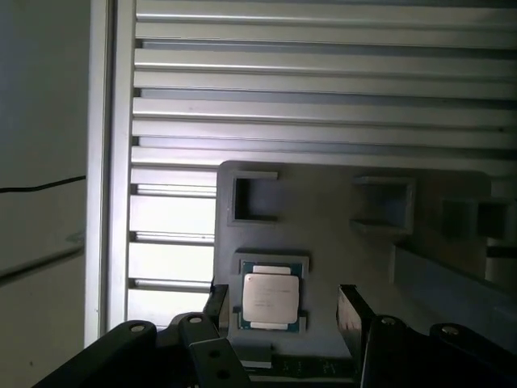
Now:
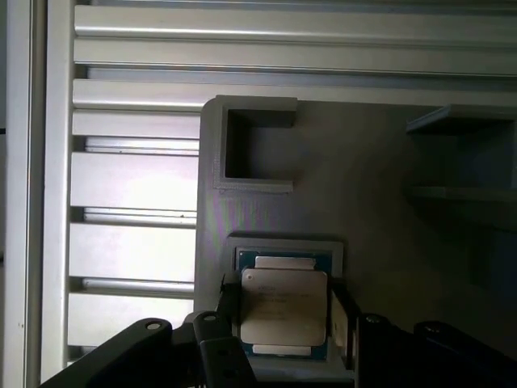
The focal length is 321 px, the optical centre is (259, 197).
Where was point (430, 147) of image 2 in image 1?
[369, 194]
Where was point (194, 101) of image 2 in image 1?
[213, 161]
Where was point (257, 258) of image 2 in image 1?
[254, 266]
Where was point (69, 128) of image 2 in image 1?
[128, 178]
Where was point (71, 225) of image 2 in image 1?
[130, 243]
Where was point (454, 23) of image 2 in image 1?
[387, 110]
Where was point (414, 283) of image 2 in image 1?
[358, 284]
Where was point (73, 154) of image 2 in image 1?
[131, 196]
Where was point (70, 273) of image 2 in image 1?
[129, 276]
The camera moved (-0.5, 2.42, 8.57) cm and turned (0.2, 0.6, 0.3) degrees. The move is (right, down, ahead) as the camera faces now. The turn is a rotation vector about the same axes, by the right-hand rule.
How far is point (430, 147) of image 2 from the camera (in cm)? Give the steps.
Match in image 1: (369, 194)
Lens distortion: small
With the camera's turn undone = (369, 194) rotated by (-0.2, -0.6, -0.3) degrees = (365, 195)
Shift in x = 365 - 430 = -65 px
Pixels from centre = 365 - 259 = 106 px
Depth = (focal length * move right - pixels from centre * move ahead) / shift = (321 * (-0.5) - 106 * 8.57) / (-65) = (-160.5 - 908.42) / (-65) = -1068.92 / (-65) = 16.4 cm
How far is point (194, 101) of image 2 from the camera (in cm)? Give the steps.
Match in image 1: (213, 161)
Lens distortion: small
With the camera's turn undone = (213, 161) rotated by (-0.2, -0.6, -0.3) degrees = (209, 162)
Shift in y = 162 - 101 = 61 px
Pixels from centre = 162 - 197 = -35 px
Depth = (focal length * move down - pixels from centre * move ahead) / shift = (321 * 2.42 - (-35) * 8.57) / 61 = (776.82 - (-299.95)) / 61 = 1076.77 / 61 = 17.7 cm
